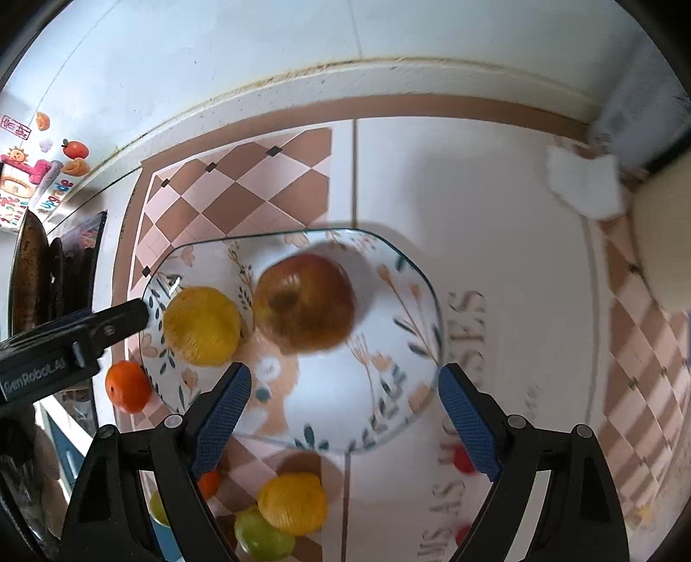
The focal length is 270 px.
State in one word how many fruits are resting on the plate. Two
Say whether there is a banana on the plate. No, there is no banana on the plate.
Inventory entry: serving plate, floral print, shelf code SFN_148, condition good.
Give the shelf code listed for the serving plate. Shelf code SFN_148
Wider than 0.11 m? I mean the apple at (x=305, y=300). Write 1 for yes and 0 for no. 0
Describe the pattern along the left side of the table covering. It has a checked diamond pattern in brown and pale pink.
